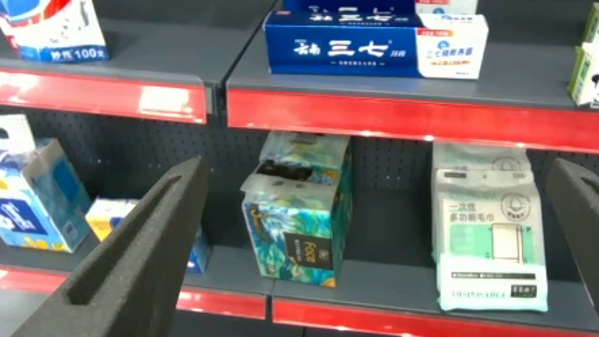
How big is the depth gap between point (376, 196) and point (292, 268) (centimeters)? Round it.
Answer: 18 cm
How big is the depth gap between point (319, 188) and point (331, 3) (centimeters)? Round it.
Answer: 11 cm
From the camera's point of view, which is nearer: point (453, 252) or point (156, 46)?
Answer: Point (156, 46)
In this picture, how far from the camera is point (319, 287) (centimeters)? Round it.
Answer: 73 cm
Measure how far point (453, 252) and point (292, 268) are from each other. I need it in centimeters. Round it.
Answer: 26 cm
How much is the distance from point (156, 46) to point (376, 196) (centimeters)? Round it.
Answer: 52 cm
